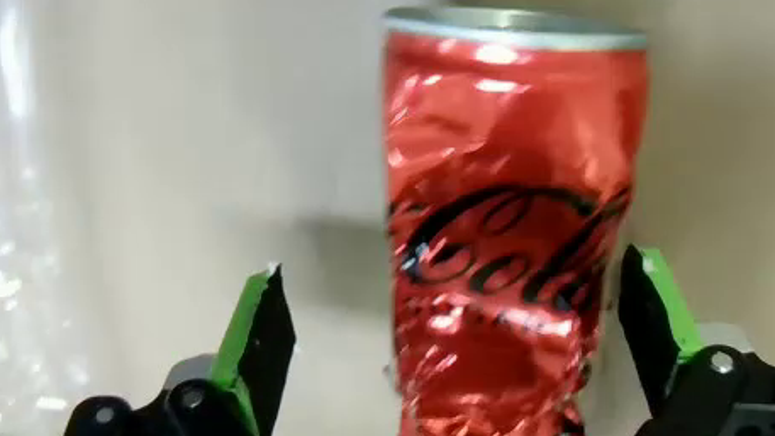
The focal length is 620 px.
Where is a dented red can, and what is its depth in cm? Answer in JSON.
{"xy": [511, 173], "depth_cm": 10.4}
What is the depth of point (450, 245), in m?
0.110
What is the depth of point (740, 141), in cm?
13.4
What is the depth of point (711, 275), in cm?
14.4
